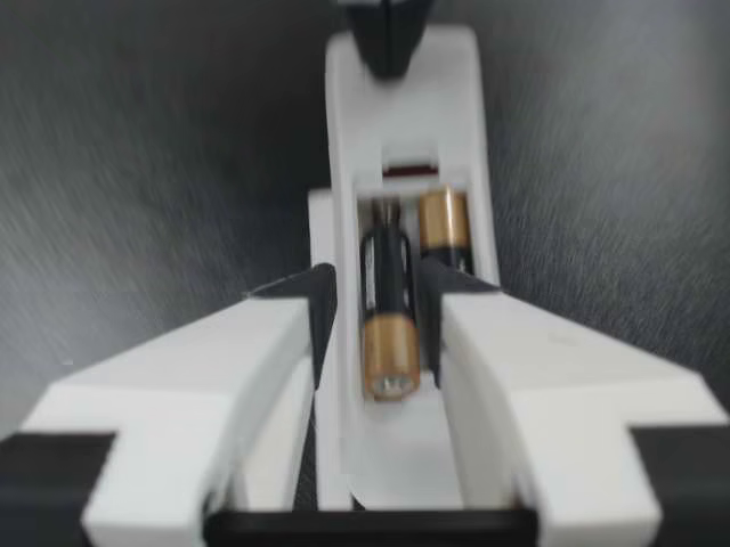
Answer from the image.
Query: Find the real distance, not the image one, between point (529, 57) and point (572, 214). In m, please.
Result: 0.057
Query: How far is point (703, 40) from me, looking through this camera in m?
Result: 0.240
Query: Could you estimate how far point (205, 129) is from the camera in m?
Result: 0.236
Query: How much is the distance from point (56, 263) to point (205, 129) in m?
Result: 0.063
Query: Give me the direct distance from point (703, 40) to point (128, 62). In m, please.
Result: 0.192
